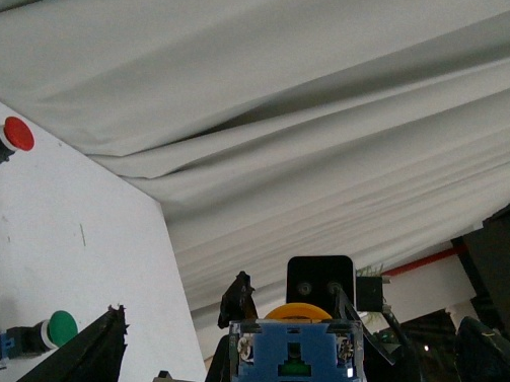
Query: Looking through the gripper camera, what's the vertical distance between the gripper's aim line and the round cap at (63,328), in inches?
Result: Down: 8.2 in.
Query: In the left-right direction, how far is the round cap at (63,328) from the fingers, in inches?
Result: Left: 7.4 in.
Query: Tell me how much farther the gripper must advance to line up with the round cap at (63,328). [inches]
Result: 8.3 in.
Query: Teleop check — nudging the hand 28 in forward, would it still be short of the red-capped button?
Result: No.
